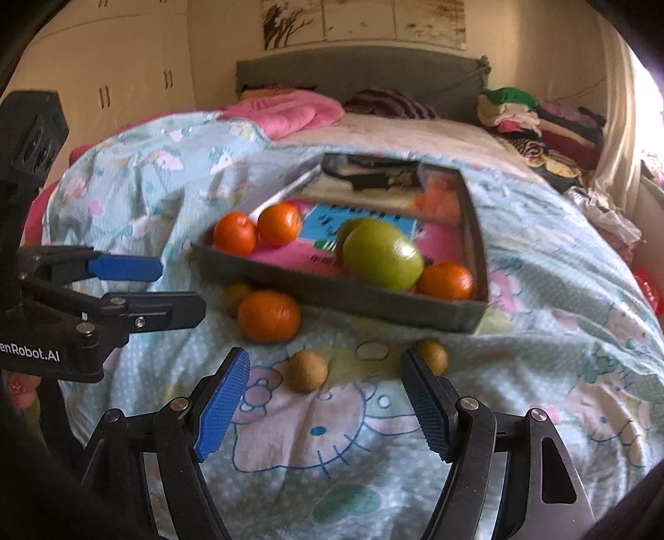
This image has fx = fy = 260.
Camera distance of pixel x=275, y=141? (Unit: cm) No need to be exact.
approximately 68 centimeters

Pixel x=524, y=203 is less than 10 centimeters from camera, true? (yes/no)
no

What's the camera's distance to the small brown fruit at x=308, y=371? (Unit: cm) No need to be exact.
approximately 13 centimeters

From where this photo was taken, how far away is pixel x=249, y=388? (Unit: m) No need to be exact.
approximately 0.14 meters

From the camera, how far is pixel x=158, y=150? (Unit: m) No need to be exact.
approximately 0.37 meters

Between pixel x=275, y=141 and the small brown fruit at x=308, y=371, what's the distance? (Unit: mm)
approximately 741 millimeters

